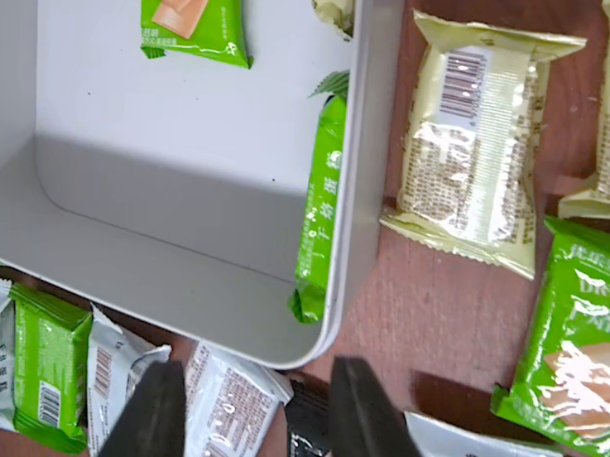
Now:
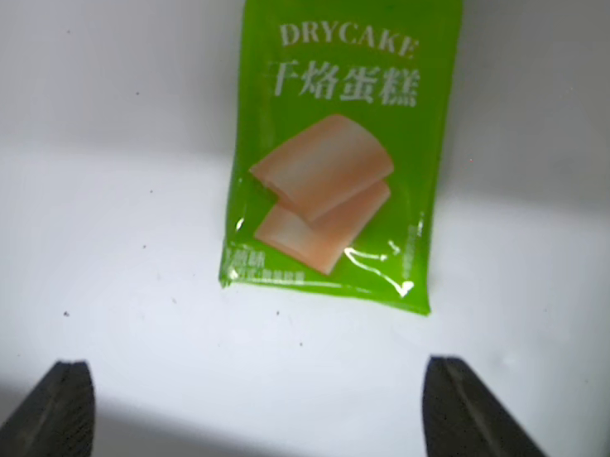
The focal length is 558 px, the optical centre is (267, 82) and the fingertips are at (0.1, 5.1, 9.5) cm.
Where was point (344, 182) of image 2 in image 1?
out of view
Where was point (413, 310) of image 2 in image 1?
[241, 64]
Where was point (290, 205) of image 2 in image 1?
[168, 3]
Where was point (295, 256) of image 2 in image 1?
[172, 29]
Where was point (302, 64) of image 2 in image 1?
out of view
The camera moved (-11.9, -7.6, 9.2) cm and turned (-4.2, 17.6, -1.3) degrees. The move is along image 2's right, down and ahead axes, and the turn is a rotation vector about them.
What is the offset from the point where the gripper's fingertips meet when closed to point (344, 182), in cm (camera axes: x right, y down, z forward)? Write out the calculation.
Same point in image 1: out of view, so can't triangulate
Depth ~ 12.0 cm
Right of the camera ~ 1.7 cm
Down from the camera ~ 2.0 cm
From the fingertips = (right, down, depth) - fingertips = (1.7, 2.0, 12.0) - (0.1, 5.1, 9.5) = (1.6, -3.1, 2.5) cm
Between the fingers? no
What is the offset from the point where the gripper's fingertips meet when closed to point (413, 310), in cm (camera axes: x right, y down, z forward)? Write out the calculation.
Same point in image 1: (241, 64)
Lens distortion: small
Without the rotation = (241, 64) rotated by (4.2, -17.6, 1.3) degrees = (61, 17)
Parallax in x = 61 - 413 = -352 px
Pixels from centre = 61 - 267 = -206 px
Depth = (focal length * move right - pixels from centre * move ahead) / parallax = (558 * (-11.9) - (-206) * 9.2) / (-352) = (-6640.2 - (-1895.2)) / (-352) = -4745 / (-352) = 13.5 cm
Right of the camera ~ 3.6 cm
Down from the camera ~ 5.1 cm
From the fingertips = (right, down, depth) - fingertips = (3.6, 5.1, 13.5) - (0.1, 5.1, 9.5) = (3.5, 0.0, 4.0) cm
Between the fingers? no
